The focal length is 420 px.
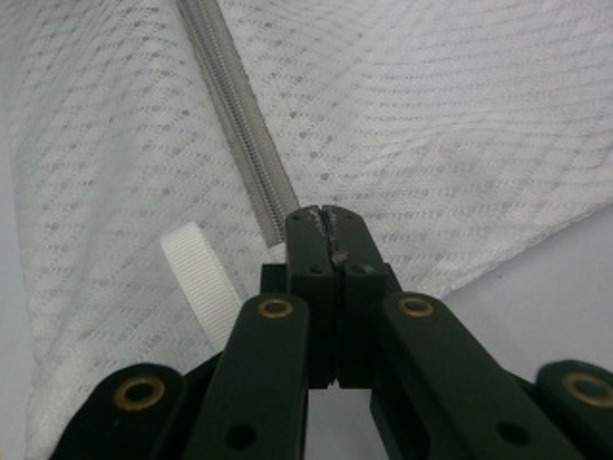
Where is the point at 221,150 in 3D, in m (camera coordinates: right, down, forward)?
(-0.026, -0.025, 0.128)

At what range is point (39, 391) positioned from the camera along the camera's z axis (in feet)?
0.37

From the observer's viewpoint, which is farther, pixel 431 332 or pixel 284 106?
pixel 284 106

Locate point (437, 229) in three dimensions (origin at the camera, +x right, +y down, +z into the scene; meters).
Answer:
(0.035, 0.000, 0.111)

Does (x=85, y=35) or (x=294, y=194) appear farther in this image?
(x=85, y=35)

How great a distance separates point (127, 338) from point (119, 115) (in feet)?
0.24

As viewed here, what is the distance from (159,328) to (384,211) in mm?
65

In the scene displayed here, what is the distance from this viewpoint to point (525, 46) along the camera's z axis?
12.8cm

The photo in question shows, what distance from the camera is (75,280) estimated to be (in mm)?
122

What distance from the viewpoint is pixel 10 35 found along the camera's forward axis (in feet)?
0.56

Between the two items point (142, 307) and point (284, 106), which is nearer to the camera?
point (142, 307)

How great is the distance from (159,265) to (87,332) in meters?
0.03

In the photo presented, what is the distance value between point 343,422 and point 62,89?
5.80 inches

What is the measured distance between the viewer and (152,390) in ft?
0.18

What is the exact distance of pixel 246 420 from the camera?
4.7 centimetres

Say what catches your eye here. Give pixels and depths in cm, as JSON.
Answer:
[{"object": "zip", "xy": [240, 125], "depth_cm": 13.1}]

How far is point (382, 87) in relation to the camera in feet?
0.43

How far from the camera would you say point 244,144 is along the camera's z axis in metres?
0.13
